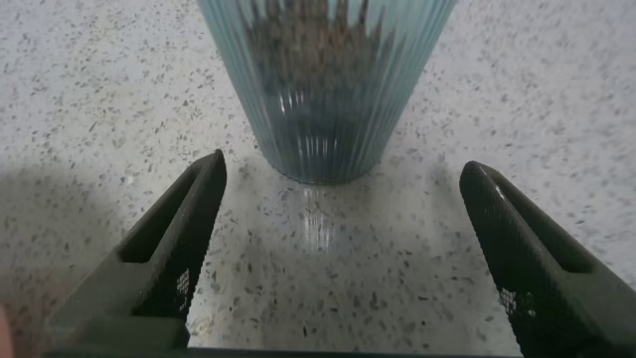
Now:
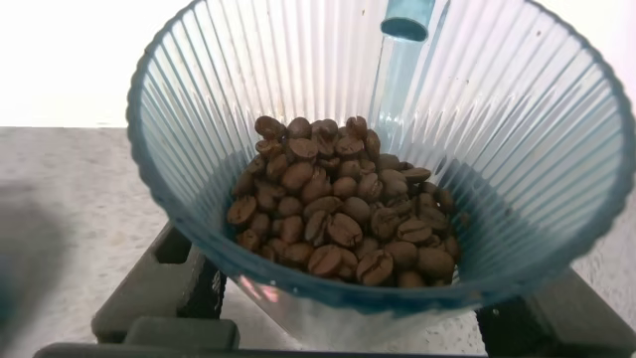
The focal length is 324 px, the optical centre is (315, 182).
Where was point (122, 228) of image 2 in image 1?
out of view
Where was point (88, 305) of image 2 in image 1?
out of view
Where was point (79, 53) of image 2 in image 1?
out of view
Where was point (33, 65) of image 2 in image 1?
out of view
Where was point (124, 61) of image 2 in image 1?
out of view
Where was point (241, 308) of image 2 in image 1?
[47, 185]
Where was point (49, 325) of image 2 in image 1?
out of view
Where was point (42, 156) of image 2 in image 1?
out of view
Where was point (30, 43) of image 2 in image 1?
out of view
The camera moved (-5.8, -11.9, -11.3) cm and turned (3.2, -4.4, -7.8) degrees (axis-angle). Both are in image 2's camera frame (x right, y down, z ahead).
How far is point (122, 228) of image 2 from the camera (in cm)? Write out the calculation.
Match in image 1: out of view, so can't triangulate
Depth ~ 32.4 cm
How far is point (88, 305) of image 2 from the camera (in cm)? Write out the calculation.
Match in image 1: out of view, so can't triangulate
Depth ~ 28.7 cm
